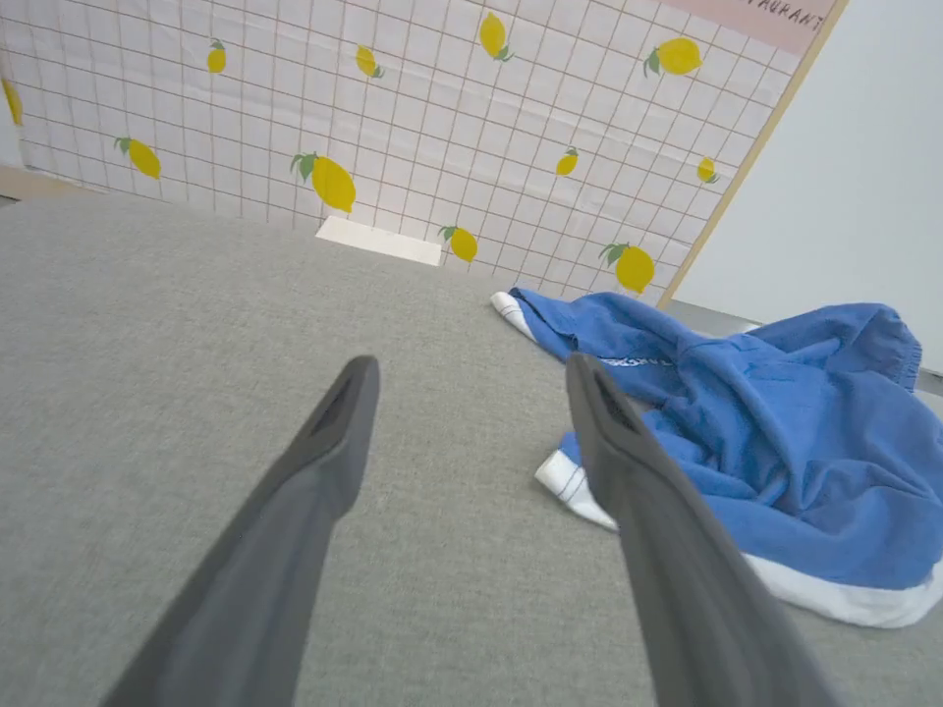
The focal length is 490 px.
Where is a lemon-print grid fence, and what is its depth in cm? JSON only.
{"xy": [523, 131], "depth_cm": 80.4}
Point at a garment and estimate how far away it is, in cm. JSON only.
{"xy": [790, 420], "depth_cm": 27.8}
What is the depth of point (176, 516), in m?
0.190
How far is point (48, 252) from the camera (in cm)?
31.6
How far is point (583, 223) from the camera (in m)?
0.892
